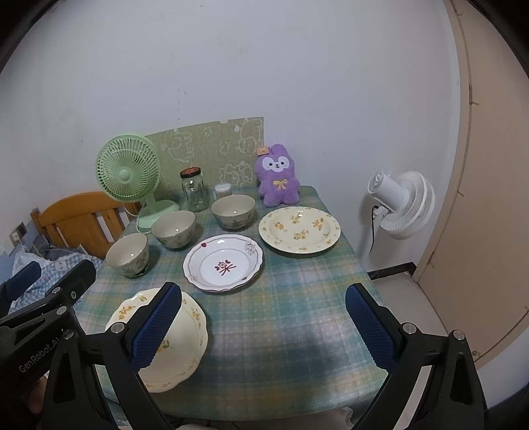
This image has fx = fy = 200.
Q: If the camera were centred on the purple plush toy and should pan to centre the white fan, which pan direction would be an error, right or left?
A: left
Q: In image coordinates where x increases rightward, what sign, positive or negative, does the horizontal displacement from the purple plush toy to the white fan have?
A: positive
